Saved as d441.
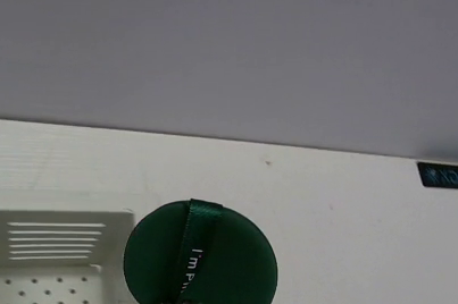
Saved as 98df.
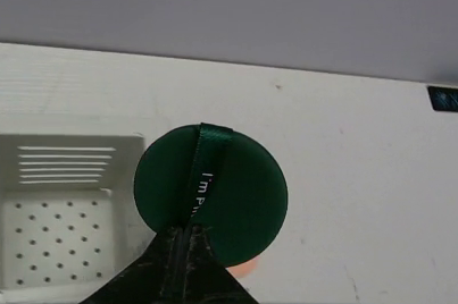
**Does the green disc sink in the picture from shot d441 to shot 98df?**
No

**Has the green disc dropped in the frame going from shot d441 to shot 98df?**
No

